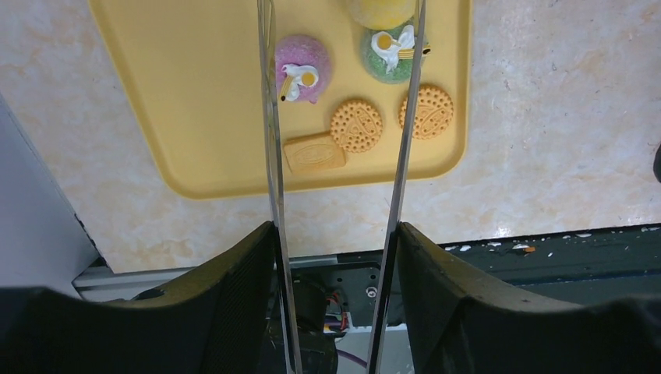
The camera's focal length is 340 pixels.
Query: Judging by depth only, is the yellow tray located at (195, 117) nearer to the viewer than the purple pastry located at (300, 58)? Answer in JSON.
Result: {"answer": false}
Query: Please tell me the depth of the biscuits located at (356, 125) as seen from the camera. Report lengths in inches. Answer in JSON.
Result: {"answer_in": 12.0}
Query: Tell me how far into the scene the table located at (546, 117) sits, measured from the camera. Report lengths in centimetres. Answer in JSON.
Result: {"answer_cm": 30.6}
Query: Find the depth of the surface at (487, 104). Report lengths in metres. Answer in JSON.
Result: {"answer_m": 0.305}
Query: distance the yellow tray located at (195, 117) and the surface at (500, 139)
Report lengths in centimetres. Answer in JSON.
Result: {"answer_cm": 29.5}
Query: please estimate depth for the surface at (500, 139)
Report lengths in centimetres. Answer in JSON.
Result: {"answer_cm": 31.9}
